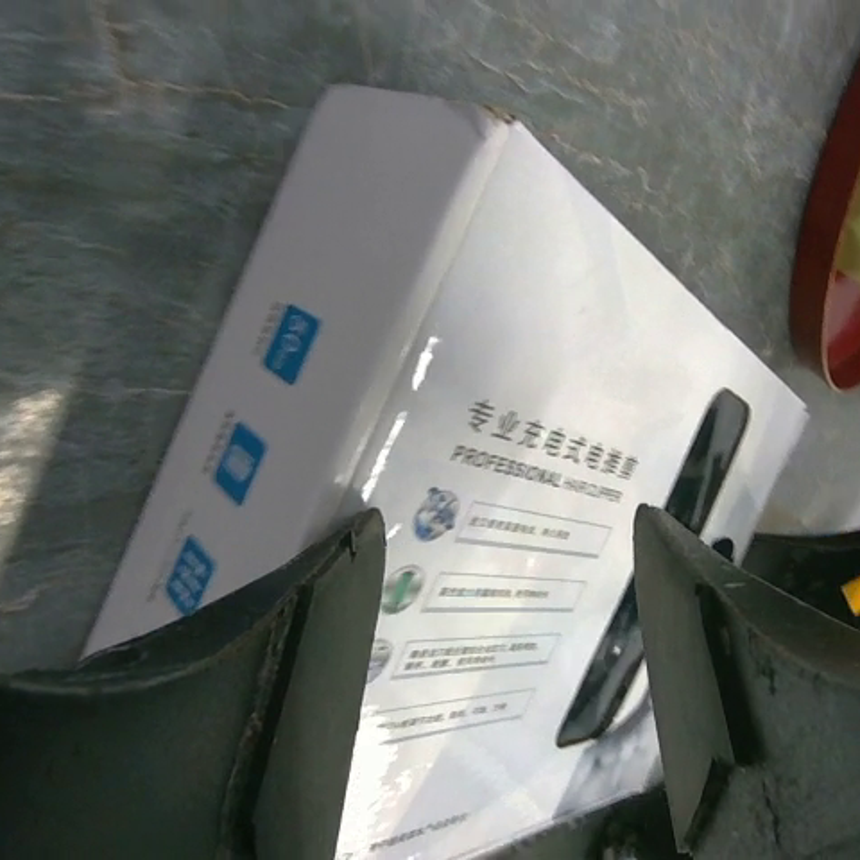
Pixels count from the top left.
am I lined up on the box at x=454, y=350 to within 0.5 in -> No.
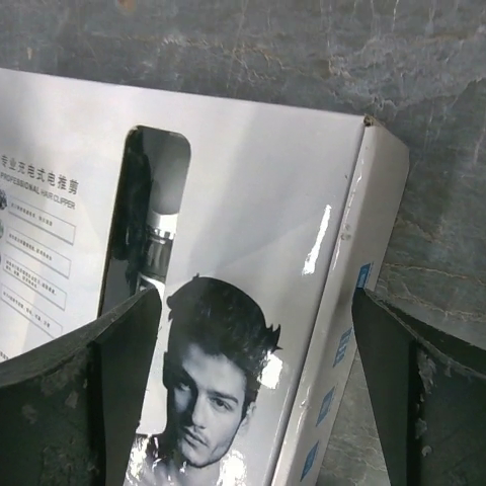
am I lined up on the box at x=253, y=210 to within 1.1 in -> Yes.
